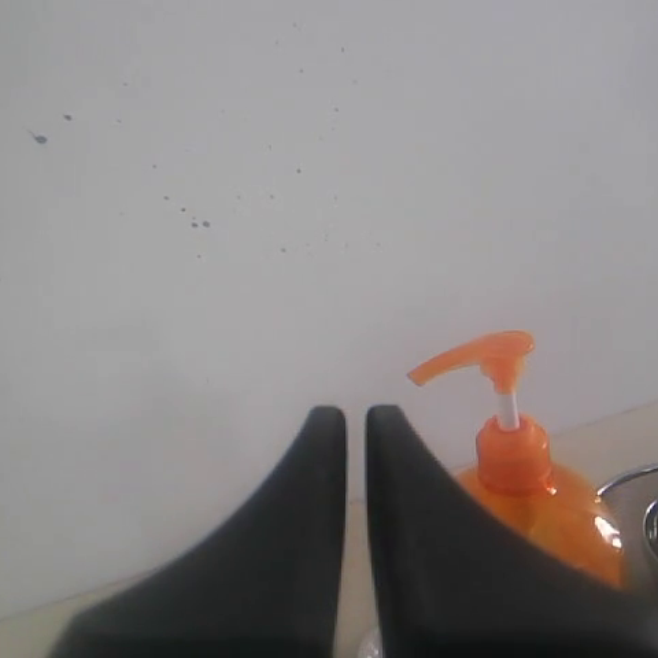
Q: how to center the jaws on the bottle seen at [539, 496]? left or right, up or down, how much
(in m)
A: right 0.090 meters; down 0.143 meters
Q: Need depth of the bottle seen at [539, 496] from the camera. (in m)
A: 0.344 meters
